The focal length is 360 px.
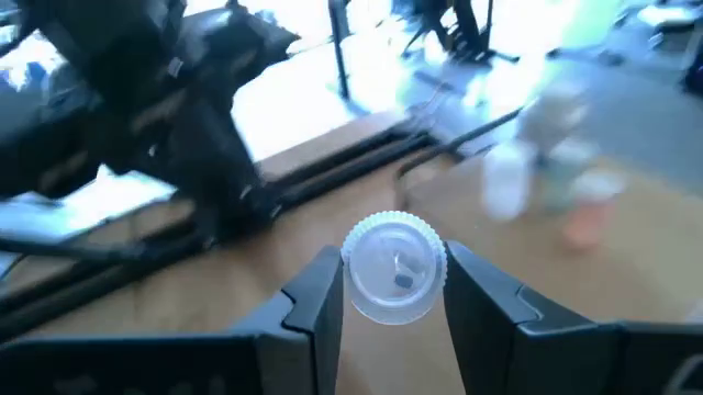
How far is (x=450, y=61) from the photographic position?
10.235 ft

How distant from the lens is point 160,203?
65.5 cm

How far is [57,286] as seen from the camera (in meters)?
0.510

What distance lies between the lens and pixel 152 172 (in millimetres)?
265

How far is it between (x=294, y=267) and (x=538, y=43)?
11.293 feet

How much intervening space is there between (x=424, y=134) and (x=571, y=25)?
3562 millimetres

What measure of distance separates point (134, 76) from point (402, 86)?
2.829 metres

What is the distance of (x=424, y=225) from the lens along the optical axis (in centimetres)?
10.7

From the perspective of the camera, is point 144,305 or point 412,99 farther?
point 412,99

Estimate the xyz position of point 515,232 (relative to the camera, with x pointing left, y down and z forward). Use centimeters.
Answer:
(-13.5, 3.0, 30.7)

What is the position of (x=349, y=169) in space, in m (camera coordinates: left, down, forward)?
(0.017, -0.051, 0.640)

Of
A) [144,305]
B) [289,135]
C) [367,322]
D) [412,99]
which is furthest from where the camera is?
[412,99]

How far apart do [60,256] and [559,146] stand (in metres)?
0.573

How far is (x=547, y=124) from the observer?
1.042 feet

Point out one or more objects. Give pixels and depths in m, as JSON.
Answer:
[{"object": "white-capped bottle", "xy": [394, 269], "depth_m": 0.103}]

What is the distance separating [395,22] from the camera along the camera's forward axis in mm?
3235

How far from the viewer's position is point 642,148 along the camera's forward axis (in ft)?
6.226

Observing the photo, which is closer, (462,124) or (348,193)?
(348,193)
